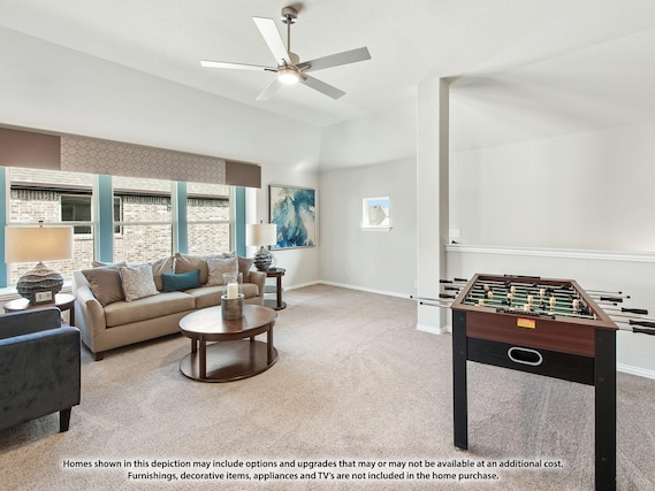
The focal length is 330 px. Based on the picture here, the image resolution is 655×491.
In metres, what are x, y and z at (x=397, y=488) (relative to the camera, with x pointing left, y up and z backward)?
(-0.34, -1.18, -1.64)

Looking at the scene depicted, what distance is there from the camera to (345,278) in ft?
21.7

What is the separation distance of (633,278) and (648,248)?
1.62 metres

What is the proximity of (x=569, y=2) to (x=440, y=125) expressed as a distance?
143cm

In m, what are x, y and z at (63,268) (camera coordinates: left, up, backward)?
(3.15, -0.28, -3.84)

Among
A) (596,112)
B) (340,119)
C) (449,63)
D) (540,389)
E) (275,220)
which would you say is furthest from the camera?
(275,220)

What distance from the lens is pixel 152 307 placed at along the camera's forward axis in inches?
134

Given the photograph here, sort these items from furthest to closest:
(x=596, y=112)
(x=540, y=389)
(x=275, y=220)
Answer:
(x=275, y=220)
(x=596, y=112)
(x=540, y=389)

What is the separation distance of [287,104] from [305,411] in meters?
3.67

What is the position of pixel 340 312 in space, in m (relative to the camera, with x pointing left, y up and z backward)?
(-0.17, -0.95, -4.75)

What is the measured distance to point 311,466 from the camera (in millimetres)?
1765

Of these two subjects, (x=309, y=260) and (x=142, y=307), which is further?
(x=309, y=260)

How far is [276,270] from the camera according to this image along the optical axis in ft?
16.4

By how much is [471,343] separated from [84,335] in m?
3.51

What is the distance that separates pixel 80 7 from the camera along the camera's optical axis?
2.26 metres

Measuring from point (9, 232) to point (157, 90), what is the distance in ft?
6.44

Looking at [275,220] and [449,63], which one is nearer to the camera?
[449,63]

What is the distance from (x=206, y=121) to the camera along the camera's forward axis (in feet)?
13.8

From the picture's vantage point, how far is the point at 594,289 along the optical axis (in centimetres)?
306

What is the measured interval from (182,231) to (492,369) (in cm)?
428

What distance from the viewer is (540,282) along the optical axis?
2.63m

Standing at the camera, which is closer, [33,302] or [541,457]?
[541,457]

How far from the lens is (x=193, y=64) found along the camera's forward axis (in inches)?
125
